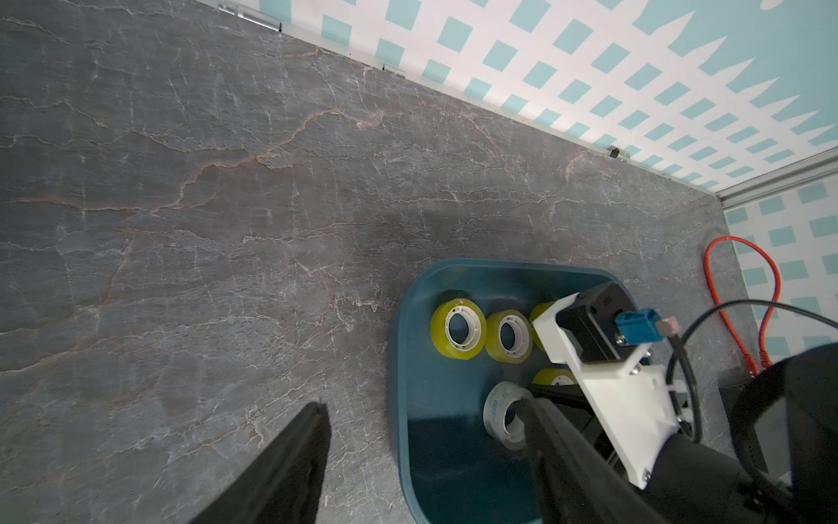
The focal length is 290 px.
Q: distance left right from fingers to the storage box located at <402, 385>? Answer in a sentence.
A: Lining my fingers up with the storage box located at <402, 385> takes a sideways move of 1.2 cm to the left.
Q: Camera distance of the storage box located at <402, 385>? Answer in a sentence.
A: The storage box located at <402, 385> appears at a camera distance of 17.8 cm.
